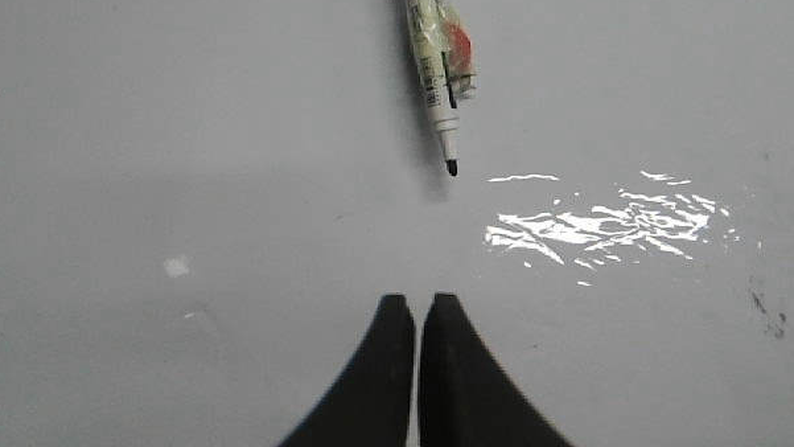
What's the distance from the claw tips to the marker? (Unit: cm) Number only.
20.7
